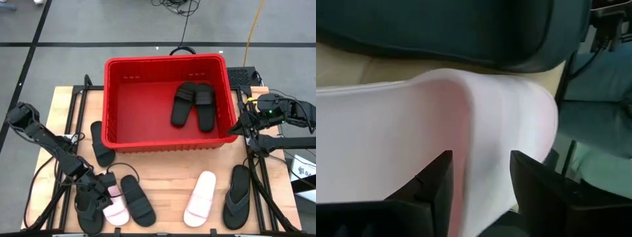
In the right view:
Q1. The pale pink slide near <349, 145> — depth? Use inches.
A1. 4.3

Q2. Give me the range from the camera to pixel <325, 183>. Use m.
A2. 0.106

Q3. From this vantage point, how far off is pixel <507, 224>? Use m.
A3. 0.184

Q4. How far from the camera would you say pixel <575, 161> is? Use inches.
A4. 80.8

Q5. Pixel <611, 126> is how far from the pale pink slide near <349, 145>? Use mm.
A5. 751

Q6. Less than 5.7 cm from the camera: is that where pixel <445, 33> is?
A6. No

